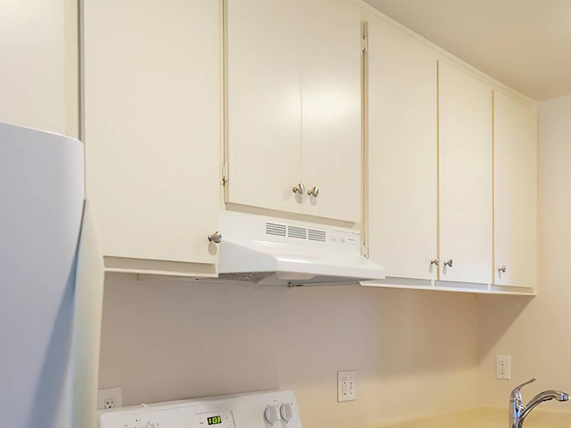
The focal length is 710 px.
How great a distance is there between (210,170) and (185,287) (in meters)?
0.49

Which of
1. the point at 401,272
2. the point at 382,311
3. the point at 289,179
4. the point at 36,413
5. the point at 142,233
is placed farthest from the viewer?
the point at 382,311

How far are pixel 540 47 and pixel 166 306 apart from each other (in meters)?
1.71

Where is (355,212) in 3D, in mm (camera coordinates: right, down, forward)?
(217, 2, 2189)

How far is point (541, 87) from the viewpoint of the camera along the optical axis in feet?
10.4

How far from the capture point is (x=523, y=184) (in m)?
3.16

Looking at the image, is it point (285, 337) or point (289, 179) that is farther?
point (285, 337)

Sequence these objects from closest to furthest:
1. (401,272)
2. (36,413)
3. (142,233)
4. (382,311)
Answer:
(36,413) < (142,233) < (401,272) < (382,311)

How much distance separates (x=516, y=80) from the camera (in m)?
3.11

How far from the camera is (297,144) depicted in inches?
78.8

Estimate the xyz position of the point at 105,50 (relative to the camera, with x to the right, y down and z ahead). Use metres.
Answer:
(-0.37, -0.33, 1.57)

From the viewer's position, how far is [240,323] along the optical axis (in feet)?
7.39

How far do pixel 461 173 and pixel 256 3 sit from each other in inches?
44.9

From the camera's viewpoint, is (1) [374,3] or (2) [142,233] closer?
(2) [142,233]

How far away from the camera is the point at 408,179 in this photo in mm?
2439

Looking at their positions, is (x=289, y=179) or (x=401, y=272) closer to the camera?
(x=289, y=179)

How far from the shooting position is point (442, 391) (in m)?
3.14

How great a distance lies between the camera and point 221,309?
7.21 ft

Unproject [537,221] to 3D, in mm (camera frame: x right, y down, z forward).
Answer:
(1167, 42, 3267)

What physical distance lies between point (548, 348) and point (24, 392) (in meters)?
2.81

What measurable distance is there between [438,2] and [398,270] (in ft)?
2.84

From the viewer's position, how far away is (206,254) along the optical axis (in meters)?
1.72

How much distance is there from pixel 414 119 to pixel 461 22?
360 millimetres
